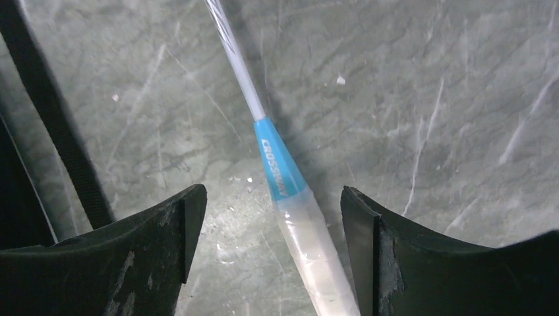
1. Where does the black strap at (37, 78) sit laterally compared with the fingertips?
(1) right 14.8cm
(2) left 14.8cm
2
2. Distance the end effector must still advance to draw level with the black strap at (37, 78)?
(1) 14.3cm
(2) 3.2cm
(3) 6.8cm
3
